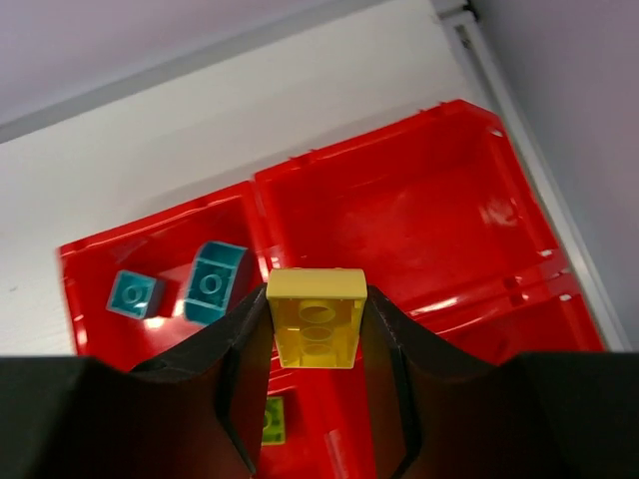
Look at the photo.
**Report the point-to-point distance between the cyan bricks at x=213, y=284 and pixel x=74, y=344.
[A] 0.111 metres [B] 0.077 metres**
[A]

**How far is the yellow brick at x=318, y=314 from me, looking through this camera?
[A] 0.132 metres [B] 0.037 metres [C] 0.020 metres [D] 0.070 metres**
[A]

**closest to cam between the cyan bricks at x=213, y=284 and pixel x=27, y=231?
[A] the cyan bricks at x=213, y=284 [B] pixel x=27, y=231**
[A]

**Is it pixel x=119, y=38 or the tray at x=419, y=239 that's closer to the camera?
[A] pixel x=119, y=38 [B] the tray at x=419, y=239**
[B]

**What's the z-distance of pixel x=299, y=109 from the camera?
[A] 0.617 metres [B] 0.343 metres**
[B]

